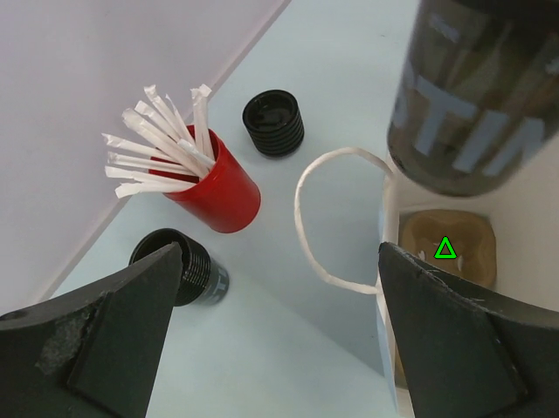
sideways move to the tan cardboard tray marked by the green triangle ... 8.5in right.
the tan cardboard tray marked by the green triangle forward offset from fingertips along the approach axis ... 6.5in.
